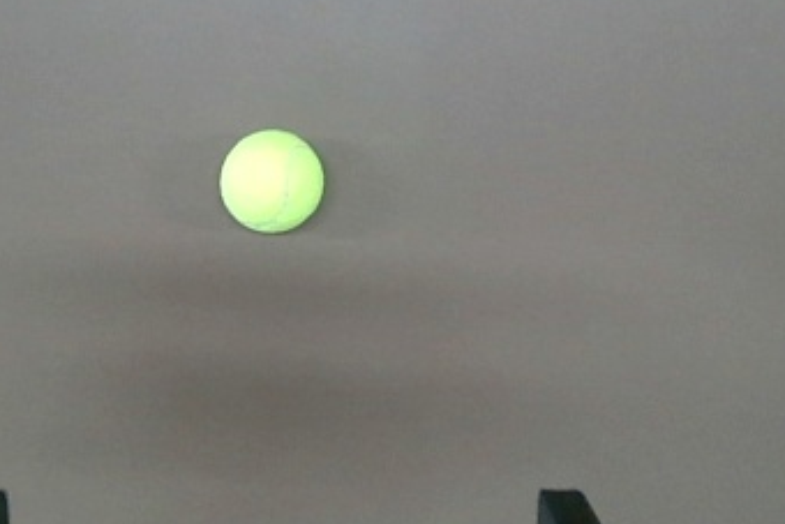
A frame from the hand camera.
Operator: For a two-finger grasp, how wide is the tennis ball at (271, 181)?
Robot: Approx. 64mm
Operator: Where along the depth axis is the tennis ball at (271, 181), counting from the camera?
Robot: Approx. 559mm
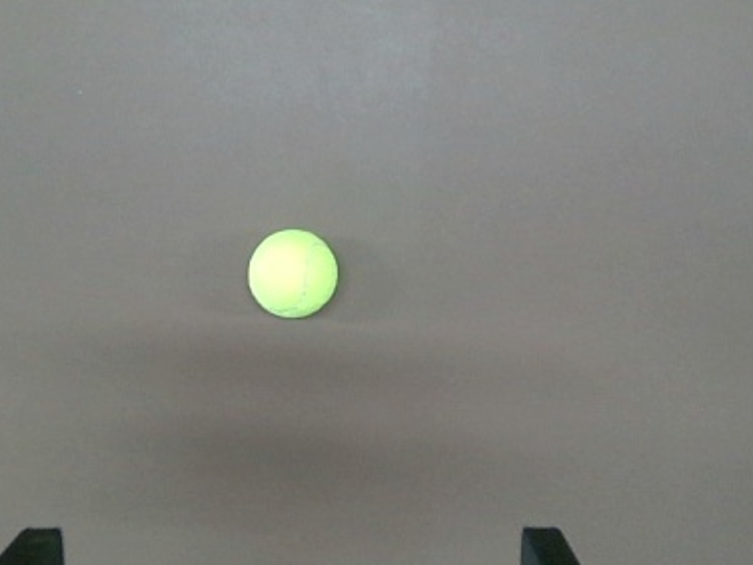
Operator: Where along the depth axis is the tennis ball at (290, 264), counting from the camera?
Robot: Approx. 561mm
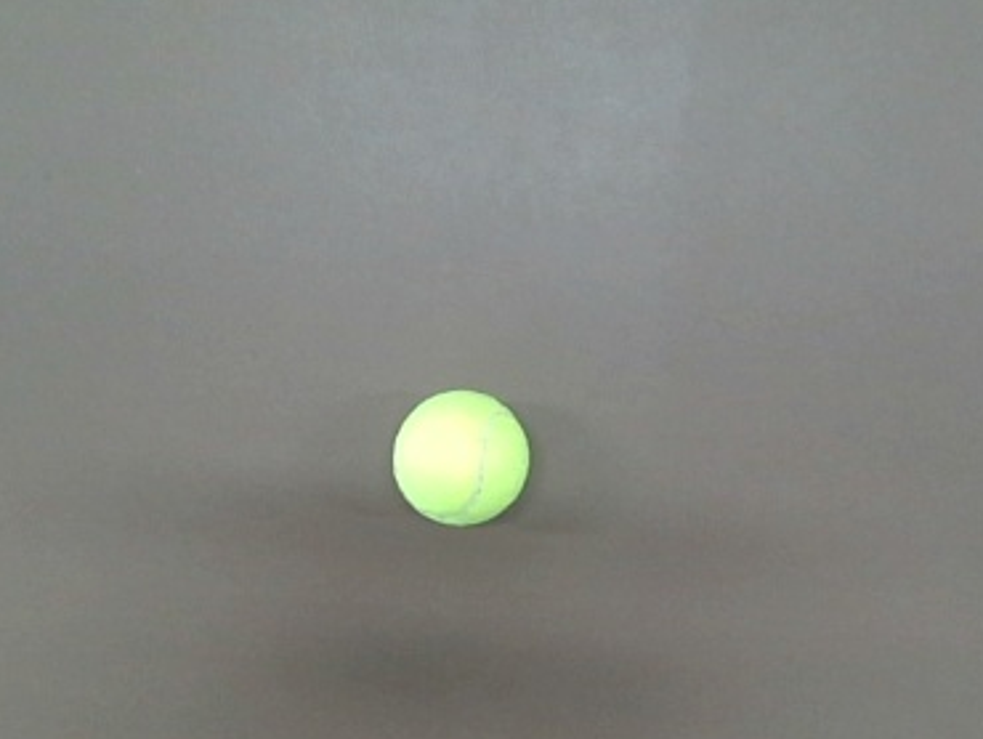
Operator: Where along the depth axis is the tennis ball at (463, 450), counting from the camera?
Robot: Approx. 488mm
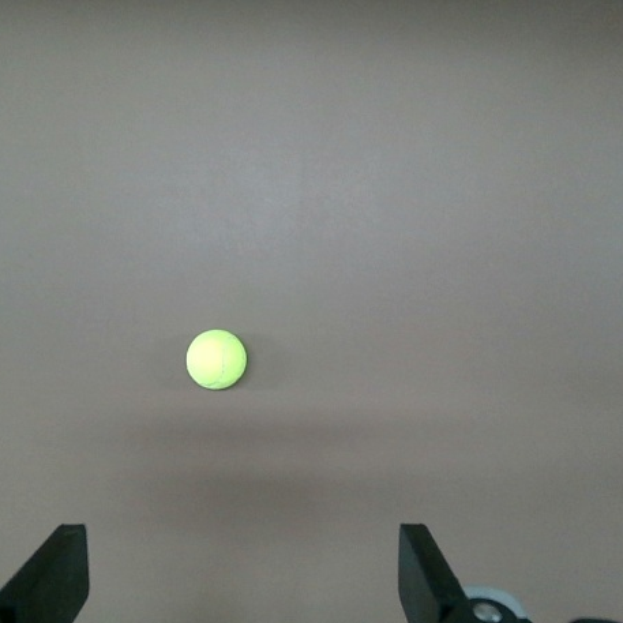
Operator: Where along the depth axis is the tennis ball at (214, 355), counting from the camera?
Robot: Approx. 569mm
